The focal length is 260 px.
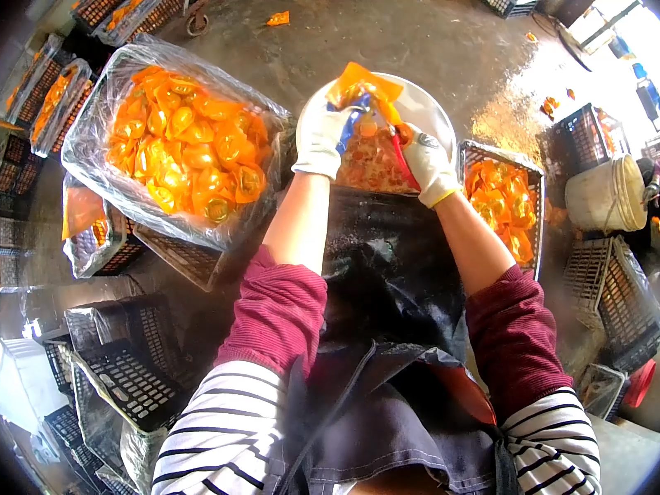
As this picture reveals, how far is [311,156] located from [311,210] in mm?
73

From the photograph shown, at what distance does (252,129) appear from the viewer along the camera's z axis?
0.504 m

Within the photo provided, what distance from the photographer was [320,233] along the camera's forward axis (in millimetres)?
320

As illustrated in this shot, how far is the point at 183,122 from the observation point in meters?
0.429

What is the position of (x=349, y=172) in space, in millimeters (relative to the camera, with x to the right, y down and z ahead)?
(51, -201, 658)

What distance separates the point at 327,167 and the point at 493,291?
0.841 ft

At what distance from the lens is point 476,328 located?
9.59 inches

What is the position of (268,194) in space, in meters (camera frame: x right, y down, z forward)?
(-0.122, -0.106, 0.490)

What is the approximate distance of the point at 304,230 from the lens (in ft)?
0.988

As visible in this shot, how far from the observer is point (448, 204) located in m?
0.309

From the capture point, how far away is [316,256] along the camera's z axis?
1.027 feet

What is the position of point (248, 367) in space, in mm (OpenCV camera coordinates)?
(-68, 100, 188)

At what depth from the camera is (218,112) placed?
0.437 metres

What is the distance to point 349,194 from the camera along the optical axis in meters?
0.352

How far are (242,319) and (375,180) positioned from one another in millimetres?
533

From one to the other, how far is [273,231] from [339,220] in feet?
0.326
